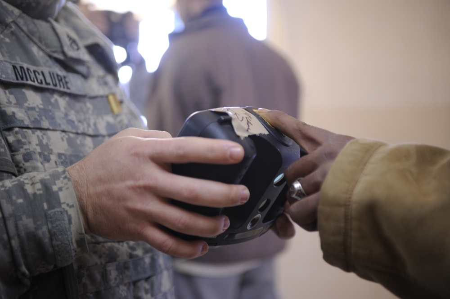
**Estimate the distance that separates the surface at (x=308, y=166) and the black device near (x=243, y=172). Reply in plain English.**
My estimate is 7.4 cm.

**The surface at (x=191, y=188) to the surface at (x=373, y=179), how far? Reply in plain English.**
They're about 16.7 cm apart.

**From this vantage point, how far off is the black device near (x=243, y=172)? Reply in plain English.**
The depth is 52.8 cm.

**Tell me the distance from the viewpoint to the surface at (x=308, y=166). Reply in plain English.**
56.4 cm from the camera.

